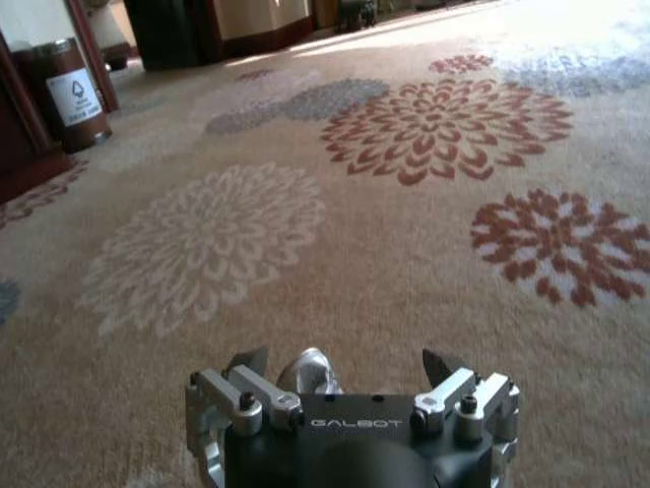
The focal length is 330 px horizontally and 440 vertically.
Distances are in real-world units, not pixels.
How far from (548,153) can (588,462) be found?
0.462 metres

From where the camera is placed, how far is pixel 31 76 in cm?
107.4

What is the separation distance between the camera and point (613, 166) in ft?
1.699

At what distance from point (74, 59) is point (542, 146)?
1412 millimetres

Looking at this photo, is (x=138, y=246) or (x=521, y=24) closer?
(x=138, y=246)

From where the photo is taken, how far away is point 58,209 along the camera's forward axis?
2.680ft

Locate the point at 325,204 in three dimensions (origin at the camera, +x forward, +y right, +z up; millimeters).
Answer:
(598, -5, 58)

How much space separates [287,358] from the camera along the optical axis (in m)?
0.367

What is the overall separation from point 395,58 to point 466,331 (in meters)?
1.215

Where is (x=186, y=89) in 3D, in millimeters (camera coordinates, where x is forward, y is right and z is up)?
(1725, -744, 620)

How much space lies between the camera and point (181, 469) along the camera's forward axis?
0.979 feet

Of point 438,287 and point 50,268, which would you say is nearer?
point 438,287

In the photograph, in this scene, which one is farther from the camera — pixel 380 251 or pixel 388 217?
pixel 388 217

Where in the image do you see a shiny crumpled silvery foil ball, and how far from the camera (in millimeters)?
(310, 371), 288 millimeters

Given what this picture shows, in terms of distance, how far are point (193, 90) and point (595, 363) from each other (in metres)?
1.774

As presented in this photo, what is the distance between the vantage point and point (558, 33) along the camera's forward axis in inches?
46.99

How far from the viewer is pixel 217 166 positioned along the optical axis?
83.9cm

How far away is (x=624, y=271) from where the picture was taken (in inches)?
14.47
